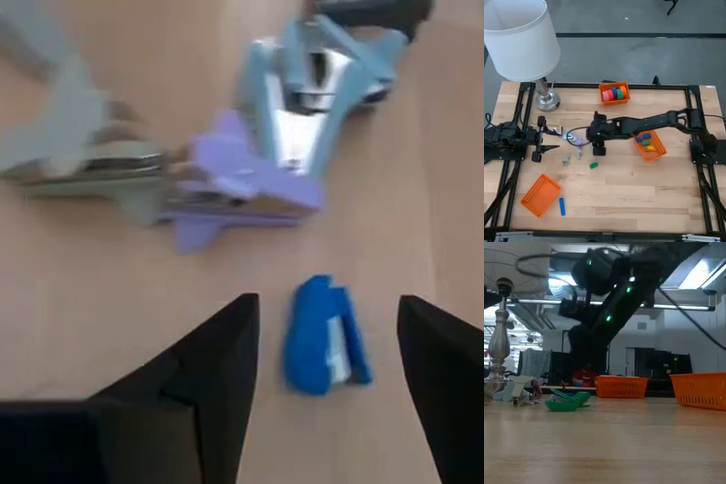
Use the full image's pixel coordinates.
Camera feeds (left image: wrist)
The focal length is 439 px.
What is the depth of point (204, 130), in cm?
17.5
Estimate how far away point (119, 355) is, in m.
0.142
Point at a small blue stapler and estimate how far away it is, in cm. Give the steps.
Location: (322, 340)
Edge pixels: (306, 281), (331, 387)
Size in pixels = √((331 − 306)² + (387 − 281)²) = 109 px
Real size ≈ 3.5 cm
Distance = focal length × real size ÷ size in pixels = 439 × 3.5 ÷ 109 = 14.1 cm
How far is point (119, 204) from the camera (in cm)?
15.5
